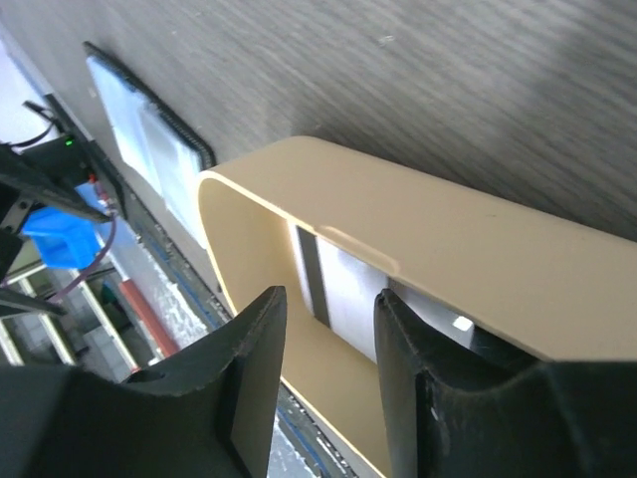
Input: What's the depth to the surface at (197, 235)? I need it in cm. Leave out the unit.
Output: 32.3
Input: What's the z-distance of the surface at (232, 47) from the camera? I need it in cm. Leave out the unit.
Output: 17.6
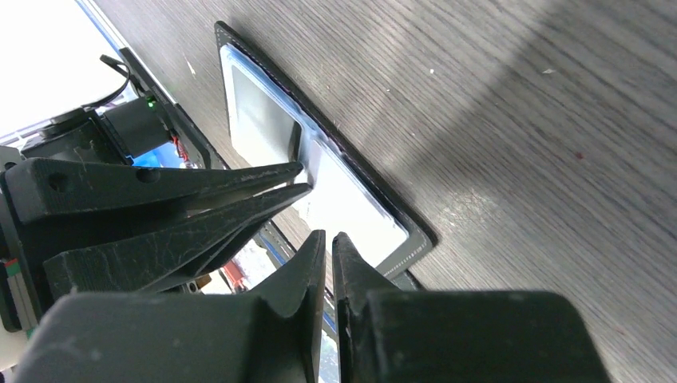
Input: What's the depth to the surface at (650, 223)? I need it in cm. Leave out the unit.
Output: 7.9
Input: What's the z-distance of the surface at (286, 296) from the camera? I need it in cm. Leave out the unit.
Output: 7.7
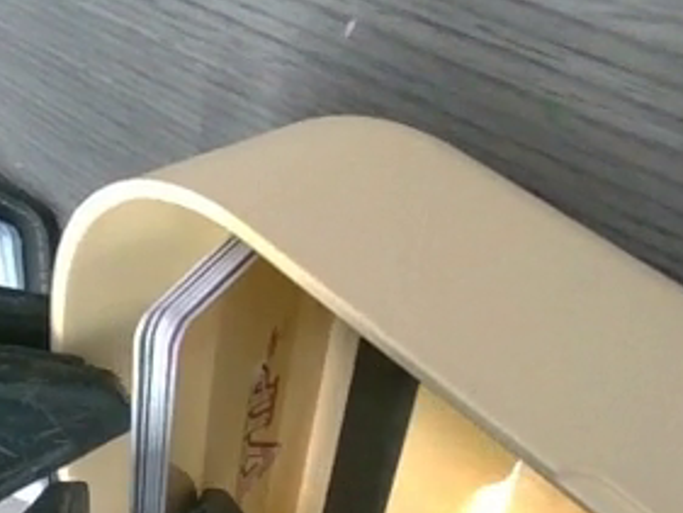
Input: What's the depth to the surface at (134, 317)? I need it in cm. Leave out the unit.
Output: 16.3
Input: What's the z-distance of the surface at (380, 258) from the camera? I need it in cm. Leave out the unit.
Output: 11.9
